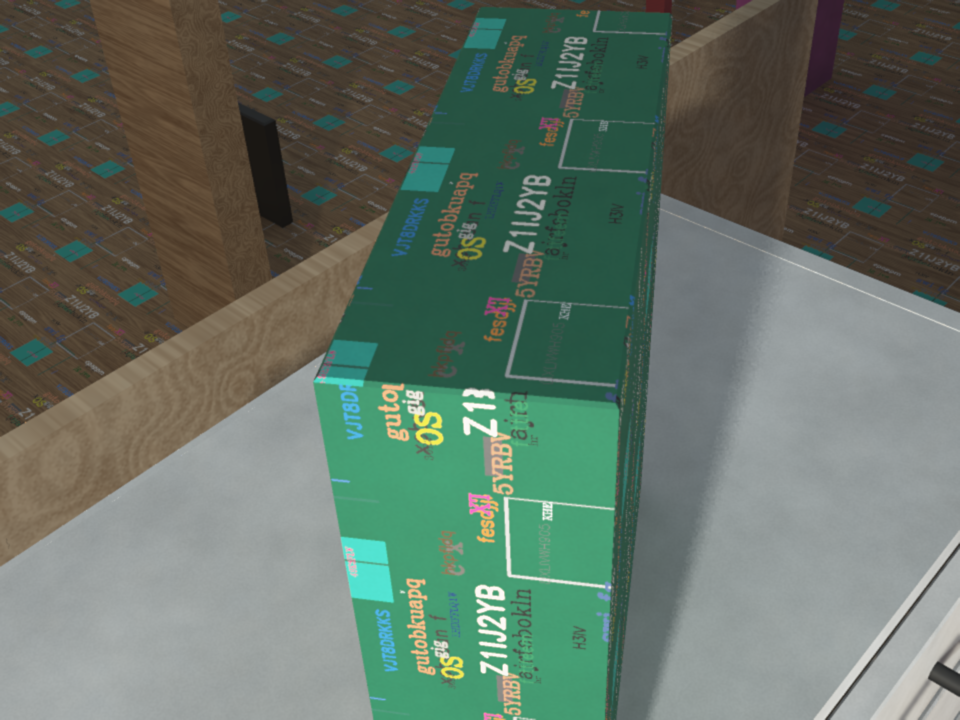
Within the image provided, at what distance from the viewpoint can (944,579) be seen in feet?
1.414

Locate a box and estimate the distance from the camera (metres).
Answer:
(505, 376), 0.211 metres

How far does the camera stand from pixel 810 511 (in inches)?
17.34

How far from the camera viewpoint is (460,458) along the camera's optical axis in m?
0.219

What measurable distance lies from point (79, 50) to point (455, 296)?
3699 millimetres

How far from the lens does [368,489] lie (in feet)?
0.753

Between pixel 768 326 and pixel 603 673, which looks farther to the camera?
pixel 768 326

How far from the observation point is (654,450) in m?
0.469

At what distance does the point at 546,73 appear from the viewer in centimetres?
30.4

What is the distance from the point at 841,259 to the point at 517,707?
2.447 meters

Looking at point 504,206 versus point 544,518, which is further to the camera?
point 504,206

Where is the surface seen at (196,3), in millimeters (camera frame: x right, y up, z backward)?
(-465, 584, -1894)

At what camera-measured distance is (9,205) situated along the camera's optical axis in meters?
2.892

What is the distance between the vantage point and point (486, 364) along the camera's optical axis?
0.214 metres

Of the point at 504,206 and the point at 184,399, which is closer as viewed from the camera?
the point at 504,206

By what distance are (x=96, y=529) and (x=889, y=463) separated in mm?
313

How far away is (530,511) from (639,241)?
0.204 ft

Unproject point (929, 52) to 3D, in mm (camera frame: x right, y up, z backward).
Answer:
(1294, 885, -3325)
